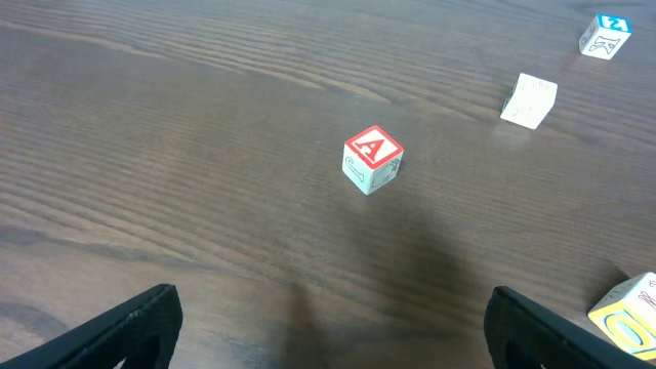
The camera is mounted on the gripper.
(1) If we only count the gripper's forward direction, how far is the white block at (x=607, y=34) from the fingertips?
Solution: 290 mm
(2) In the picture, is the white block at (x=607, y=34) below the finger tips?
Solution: no
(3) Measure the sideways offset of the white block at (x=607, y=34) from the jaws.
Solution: 275 mm to the right
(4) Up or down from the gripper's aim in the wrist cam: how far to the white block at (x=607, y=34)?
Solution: 63 mm up
